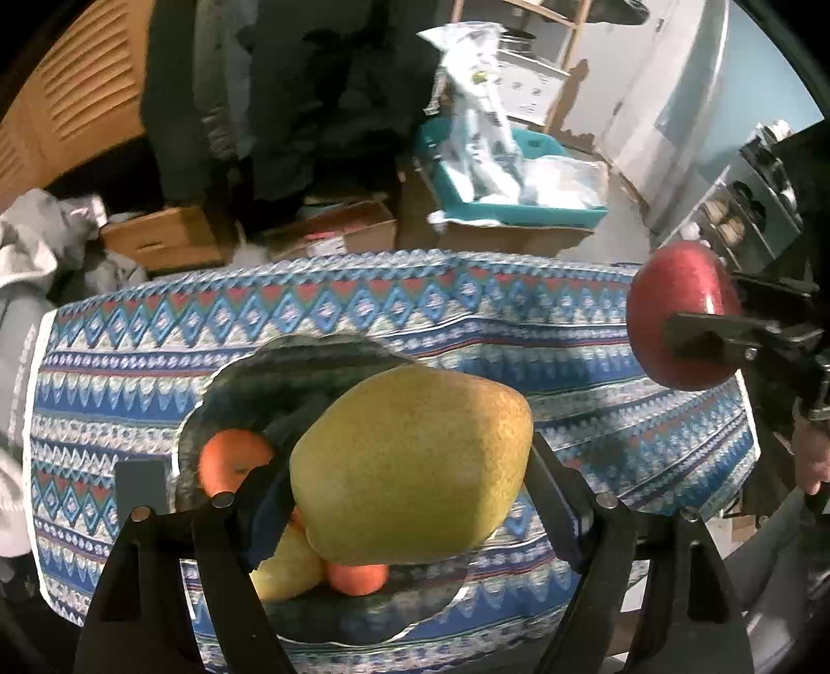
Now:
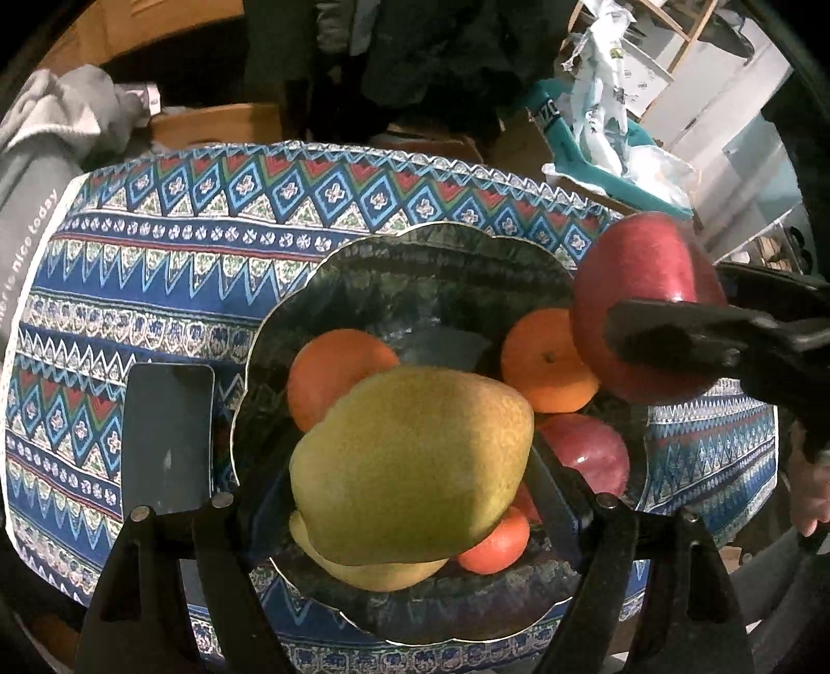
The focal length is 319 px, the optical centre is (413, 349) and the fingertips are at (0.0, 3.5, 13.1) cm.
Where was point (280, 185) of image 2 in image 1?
[186, 317]
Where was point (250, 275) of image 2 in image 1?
[177, 391]
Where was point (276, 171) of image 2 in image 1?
[180, 306]
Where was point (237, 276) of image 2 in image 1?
[170, 392]
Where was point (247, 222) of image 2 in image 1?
[169, 351]
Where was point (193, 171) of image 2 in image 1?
[127, 312]
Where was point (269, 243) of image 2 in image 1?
[185, 365]
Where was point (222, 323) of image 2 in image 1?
[168, 428]
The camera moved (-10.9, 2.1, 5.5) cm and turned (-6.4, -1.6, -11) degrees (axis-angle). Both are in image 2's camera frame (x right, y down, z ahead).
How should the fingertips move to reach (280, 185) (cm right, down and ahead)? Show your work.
In image 1: (186, 317)
Lens distortion: too large to triangulate
Depth by eye ≈ 20.5 cm
Right of the camera ≈ -10.1 cm
Down from the camera ≈ -12.5 cm
Offset = (right, down, depth) − fingertips = (-10.1, -12.5, 20.5) − (0.0, 3.5, 13.1) = (-10.1, -16.0, 7.4) cm
If I closed now, would that point be between the fingertips? no
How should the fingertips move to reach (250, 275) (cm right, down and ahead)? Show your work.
In image 1: (177, 391)
Lens distortion: too large to triangulate
Depth by eye ≈ 19.7 cm
Right of the camera ≈ -11.3 cm
Down from the camera ≈ -5.1 cm
Offset = (right, down, depth) − fingertips = (-11.3, -5.1, 19.7) − (0.0, 3.5, 13.1) = (-11.3, -8.6, 6.6) cm
If I closed now, would that point be between the fingertips? no
